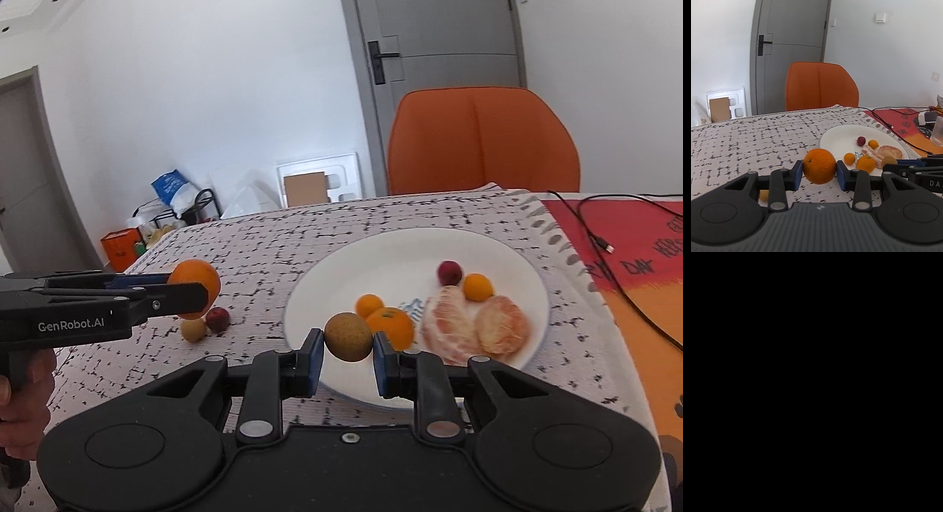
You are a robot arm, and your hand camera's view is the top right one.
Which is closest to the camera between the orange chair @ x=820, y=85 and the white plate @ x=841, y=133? the white plate
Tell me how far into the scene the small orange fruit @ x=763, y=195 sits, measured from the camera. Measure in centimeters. 19.5 cm
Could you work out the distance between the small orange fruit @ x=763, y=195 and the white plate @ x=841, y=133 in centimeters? 23.4 cm
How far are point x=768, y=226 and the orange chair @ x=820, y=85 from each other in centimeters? 83.0 cm
